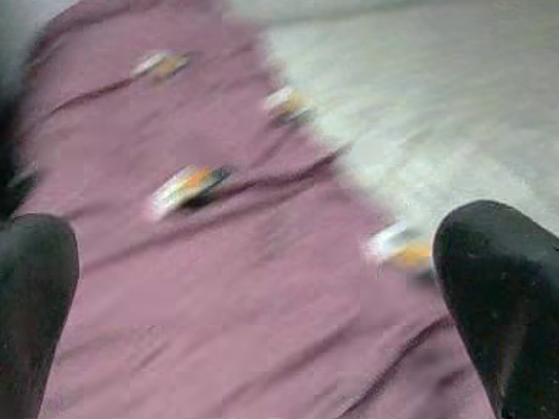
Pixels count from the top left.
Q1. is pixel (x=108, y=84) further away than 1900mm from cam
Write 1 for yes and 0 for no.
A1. 0

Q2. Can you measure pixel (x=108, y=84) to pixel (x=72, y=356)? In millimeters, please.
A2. 631mm

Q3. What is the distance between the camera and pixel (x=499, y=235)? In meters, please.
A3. 0.089m

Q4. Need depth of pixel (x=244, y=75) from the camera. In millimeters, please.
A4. 1081mm

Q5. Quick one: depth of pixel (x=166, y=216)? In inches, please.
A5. 29.6in

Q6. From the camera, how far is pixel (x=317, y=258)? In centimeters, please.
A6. 67.0cm

